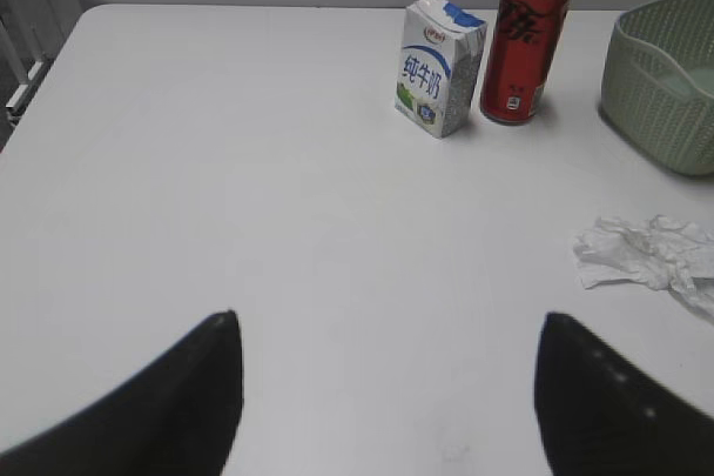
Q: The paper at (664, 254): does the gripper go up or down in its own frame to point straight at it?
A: down
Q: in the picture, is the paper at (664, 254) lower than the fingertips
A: No
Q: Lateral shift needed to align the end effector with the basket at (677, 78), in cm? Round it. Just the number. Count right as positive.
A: 22
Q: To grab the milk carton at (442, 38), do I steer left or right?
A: right
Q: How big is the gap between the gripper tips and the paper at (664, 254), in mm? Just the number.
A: 364
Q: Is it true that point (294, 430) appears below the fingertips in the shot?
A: Yes
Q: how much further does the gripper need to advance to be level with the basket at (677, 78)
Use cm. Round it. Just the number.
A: 35
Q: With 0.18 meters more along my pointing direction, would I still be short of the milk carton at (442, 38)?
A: Yes
